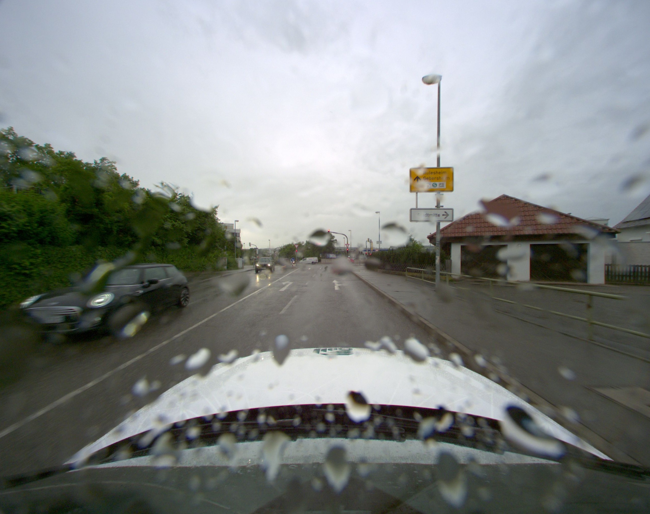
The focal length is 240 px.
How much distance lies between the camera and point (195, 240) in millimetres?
29046

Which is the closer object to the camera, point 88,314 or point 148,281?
point 88,314

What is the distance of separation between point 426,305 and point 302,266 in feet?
116

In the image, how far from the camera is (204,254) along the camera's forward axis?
90.0ft

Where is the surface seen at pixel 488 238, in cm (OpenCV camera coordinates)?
(952, -100, 1457)

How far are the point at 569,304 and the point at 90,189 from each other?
17.8 m

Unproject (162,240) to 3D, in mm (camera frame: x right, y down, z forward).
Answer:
(-9683, -847, 14123)

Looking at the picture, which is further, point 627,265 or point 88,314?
point 627,265

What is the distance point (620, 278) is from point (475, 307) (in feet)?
55.1

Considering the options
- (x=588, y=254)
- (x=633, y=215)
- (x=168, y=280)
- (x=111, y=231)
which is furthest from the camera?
(x=633, y=215)

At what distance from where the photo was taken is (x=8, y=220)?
656 cm

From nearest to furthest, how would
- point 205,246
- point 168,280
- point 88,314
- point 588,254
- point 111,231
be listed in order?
point 88,314
point 168,280
point 111,231
point 588,254
point 205,246

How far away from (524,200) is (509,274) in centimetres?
449

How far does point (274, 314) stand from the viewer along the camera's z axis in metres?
6.67

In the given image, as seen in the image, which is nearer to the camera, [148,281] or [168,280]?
[148,281]

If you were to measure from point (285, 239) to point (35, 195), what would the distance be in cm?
2848

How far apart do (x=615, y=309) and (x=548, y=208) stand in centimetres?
940

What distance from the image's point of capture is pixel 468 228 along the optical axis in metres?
15.2

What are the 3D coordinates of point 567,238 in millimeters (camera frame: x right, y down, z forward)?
(12733, -925, 13008)

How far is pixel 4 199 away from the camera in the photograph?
24.0ft

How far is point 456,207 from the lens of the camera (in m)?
8.77

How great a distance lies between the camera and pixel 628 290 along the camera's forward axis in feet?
36.0

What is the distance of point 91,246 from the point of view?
949 centimetres
